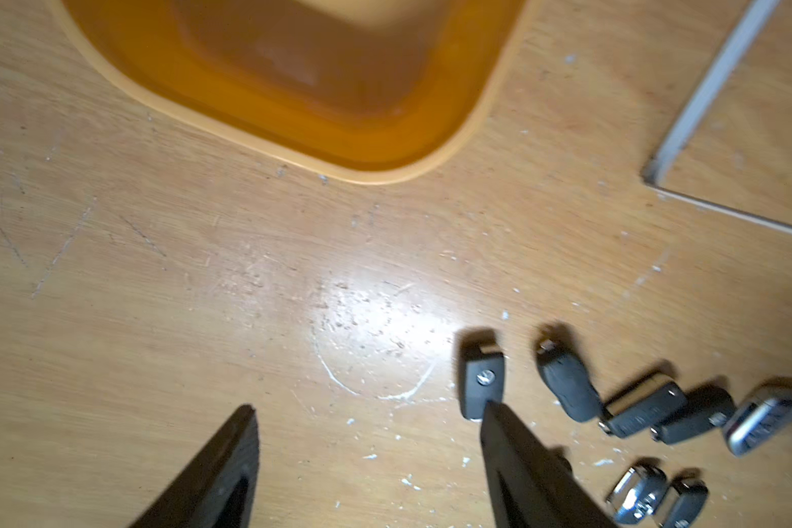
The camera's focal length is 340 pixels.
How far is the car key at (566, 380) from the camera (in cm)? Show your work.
Physical span ≈ 3.1 cm
Edges: (552, 391), (585, 367)
Span in pixels = √((585 - 552)² + (391 - 367)²) = 41 px
Depth = focal length × physical span / span in pixels = 340 × 3.1 / 41 = 25.7 cm
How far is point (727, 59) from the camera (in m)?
0.203
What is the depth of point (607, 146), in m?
0.218
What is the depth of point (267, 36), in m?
0.179
